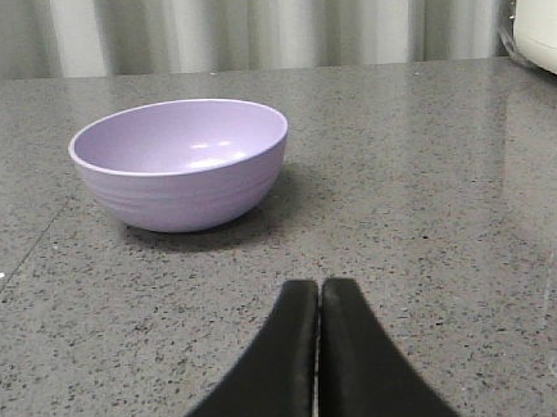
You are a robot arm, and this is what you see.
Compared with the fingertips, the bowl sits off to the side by 3.0 inches left.
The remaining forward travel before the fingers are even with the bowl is 8.5 inches.
